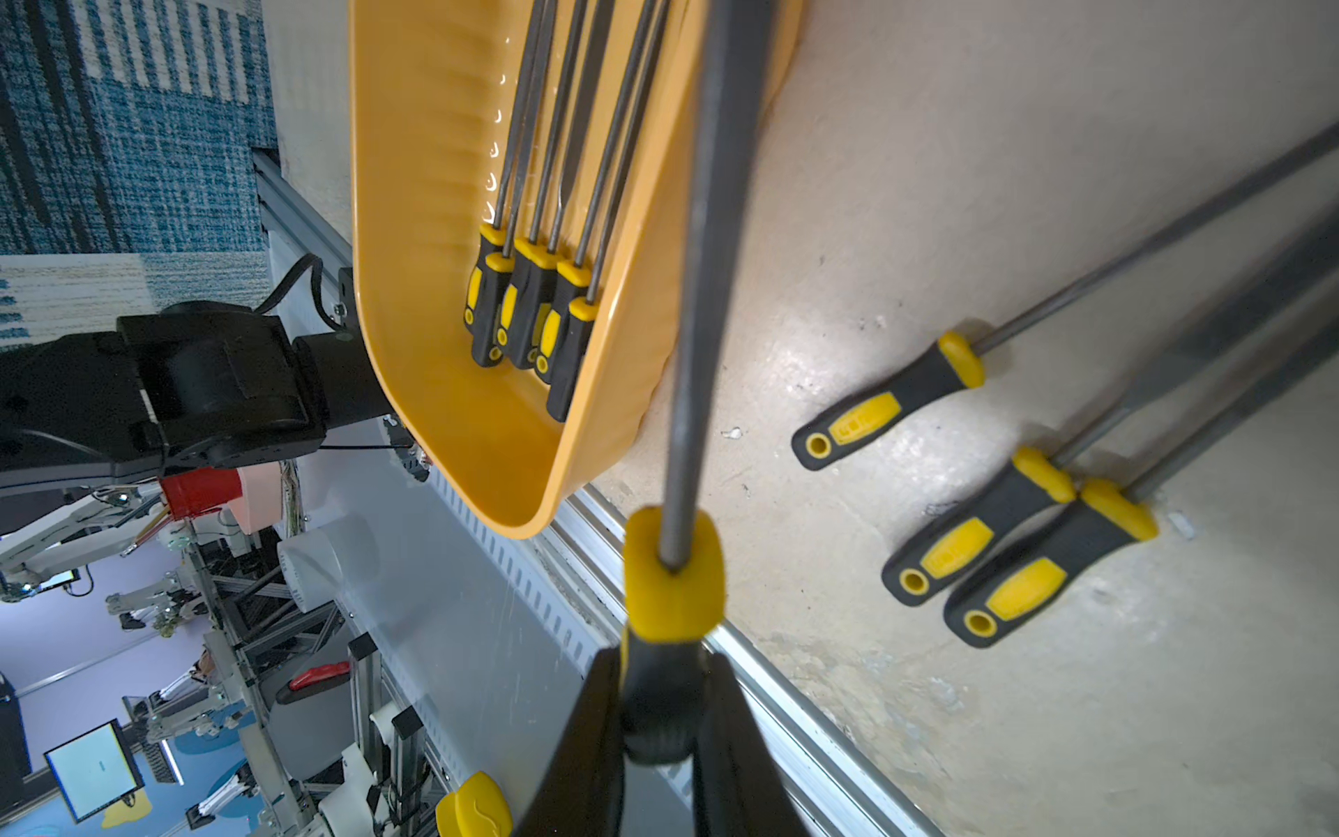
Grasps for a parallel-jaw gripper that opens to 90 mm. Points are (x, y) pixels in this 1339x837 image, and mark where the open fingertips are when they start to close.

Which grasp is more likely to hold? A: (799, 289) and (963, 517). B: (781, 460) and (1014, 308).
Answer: B

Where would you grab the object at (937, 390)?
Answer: [[882, 331], [948, 437]]

